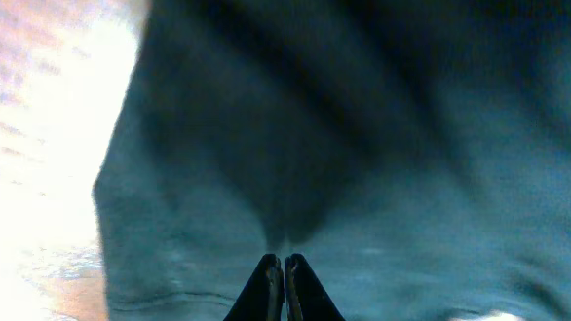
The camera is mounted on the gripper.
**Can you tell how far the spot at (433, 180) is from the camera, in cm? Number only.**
9.4

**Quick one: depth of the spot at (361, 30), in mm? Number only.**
72

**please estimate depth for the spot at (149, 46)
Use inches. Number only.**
2.7

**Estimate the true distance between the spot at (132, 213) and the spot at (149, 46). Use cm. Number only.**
4.8

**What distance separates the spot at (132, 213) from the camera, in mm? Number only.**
91

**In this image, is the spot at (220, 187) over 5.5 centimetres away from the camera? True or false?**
true

